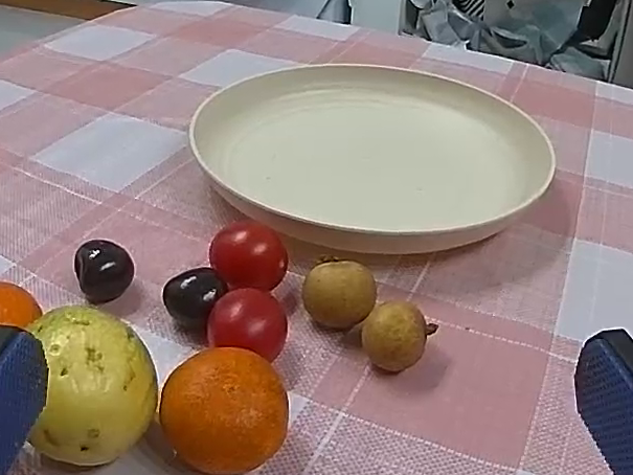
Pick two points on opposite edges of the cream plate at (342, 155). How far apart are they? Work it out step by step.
Real span ~ 18.5 cm
Opposite edges: (191, 145), (553, 173)
Span in pixels = sqrt((553 - 191)**2 + (173 - 145)**2) = 363 px
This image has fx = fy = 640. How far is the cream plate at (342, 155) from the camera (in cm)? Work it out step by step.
Depth = focal length * real span / span in pixels = 640 * 18.5 / 363 = 32.6 cm
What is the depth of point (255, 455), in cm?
16.4
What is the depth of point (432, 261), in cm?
27.7
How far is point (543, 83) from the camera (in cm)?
48.0
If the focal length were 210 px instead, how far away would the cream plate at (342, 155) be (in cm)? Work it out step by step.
Depth = focal length * real span / span in pixels = 210 * 18.5 / 363 = 10.7 cm
